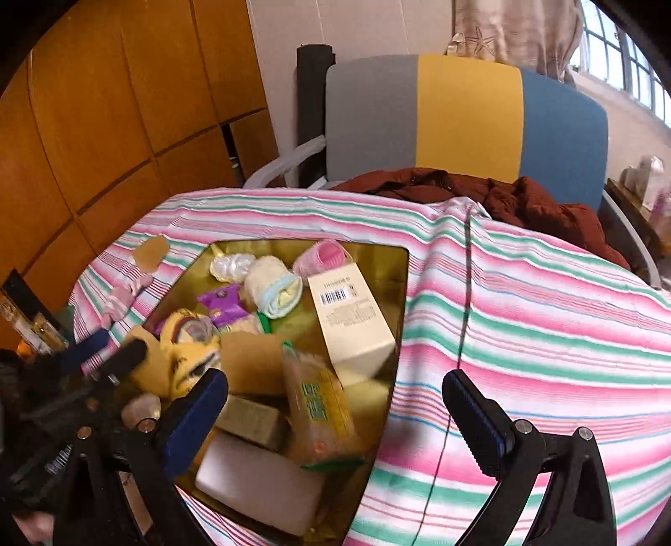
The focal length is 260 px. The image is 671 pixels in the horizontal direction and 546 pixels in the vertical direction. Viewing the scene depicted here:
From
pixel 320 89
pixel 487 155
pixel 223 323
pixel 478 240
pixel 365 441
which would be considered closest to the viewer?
pixel 365 441

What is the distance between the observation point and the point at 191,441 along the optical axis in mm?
67

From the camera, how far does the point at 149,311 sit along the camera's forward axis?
0.350 m

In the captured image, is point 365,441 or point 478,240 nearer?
point 365,441

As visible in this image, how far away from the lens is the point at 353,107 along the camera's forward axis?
2.765 feet

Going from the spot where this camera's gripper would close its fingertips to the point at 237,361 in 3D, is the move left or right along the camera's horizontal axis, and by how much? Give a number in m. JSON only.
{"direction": "left", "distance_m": 0.084}

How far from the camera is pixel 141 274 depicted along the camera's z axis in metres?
0.411

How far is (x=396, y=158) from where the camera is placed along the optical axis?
2.957 feet

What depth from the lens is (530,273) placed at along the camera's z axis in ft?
0.948

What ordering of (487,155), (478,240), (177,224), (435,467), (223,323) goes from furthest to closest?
(487,155) → (177,224) → (478,240) → (223,323) → (435,467)

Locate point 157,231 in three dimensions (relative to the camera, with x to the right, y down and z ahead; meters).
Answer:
(-0.480, -0.166, 0.568)

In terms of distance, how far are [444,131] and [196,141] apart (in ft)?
3.388

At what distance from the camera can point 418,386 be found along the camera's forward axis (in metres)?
0.210

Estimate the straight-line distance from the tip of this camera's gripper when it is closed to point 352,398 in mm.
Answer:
102

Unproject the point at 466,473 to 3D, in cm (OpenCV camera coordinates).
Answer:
(10.6, 14.5, 15.0)

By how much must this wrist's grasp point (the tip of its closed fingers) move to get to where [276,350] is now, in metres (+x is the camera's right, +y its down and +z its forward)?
(-0.048, 0.011, 0.077)

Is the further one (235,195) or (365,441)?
(235,195)

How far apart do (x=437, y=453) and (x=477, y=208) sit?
0.424 m

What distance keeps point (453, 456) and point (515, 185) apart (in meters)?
0.818

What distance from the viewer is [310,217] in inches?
17.96

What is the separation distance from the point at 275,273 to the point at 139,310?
0.292 metres

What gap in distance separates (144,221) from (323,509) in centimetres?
88.7

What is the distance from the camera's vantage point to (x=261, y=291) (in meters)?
0.269

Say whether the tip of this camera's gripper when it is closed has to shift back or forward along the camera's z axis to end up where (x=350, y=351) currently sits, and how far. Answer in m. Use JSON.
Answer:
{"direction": "forward", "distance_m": 0.063}

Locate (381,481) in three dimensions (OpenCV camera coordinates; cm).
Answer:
(3.7, 14.8, 16.1)

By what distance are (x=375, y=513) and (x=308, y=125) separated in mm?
1314

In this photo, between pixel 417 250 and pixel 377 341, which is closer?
pixel 377 341
